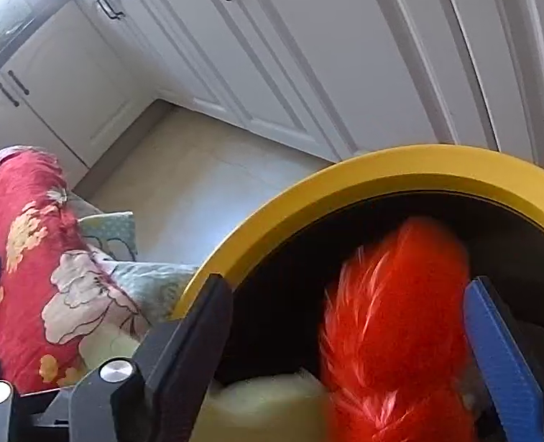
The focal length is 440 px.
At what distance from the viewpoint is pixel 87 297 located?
0.268 metres

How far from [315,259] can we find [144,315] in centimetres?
12.0

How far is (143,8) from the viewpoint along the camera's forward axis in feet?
3.342

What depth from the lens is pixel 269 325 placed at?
30.5 cm

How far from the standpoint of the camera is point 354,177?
0.270 meters

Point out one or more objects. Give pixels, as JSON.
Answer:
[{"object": "green net", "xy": [266, 436]}, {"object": "red plastic bag", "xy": [395, 393]}]

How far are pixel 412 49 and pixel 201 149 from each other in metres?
1.089

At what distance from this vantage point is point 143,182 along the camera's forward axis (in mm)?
1591

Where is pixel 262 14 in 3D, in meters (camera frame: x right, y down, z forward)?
(-0.023, -0.317, 0.632)

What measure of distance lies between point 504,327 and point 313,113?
75.7cm

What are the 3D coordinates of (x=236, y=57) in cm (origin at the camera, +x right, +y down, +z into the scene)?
(-7.9, -32.8, 85.4)

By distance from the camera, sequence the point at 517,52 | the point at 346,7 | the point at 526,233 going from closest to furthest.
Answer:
the point at 526,233 → the point at 517,52 → the point at 346,7

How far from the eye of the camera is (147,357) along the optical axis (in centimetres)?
8.7

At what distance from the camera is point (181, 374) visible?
3.34 inches

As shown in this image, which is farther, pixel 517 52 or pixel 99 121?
pixel 99 121

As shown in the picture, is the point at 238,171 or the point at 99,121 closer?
the point at 238,171

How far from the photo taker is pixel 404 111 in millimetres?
578

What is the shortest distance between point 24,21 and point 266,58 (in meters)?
1.714
